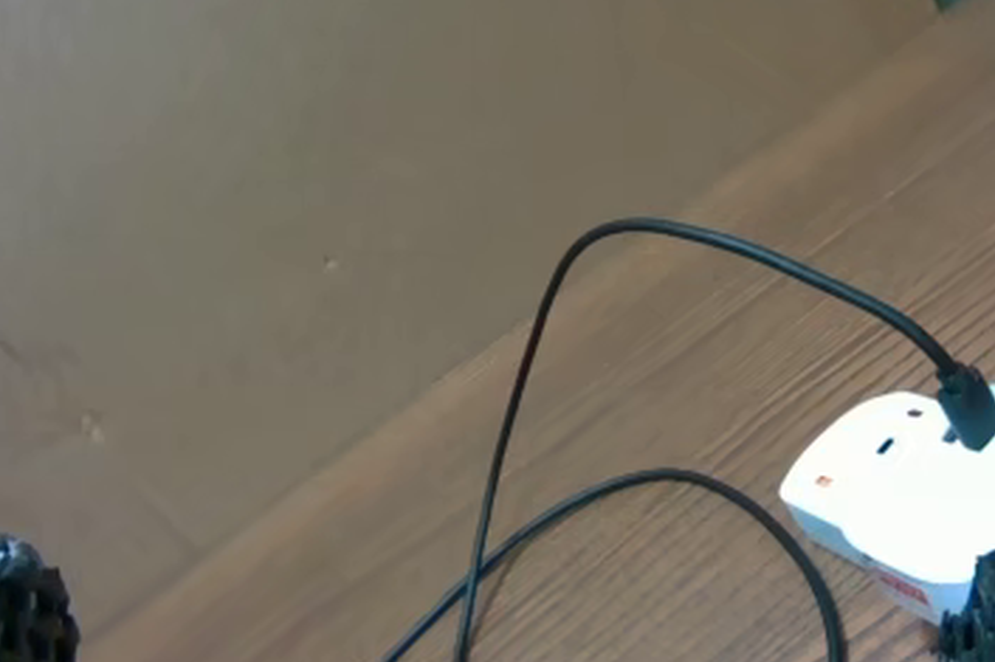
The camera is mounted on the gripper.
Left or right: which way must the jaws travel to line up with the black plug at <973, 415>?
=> right
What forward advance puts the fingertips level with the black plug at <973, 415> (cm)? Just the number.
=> 14.3
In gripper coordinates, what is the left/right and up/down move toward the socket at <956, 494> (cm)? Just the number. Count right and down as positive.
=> 12.3, 9.8
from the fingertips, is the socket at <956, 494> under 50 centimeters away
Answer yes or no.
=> Yes
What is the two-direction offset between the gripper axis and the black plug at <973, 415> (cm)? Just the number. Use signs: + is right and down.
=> 12.5, 7.5
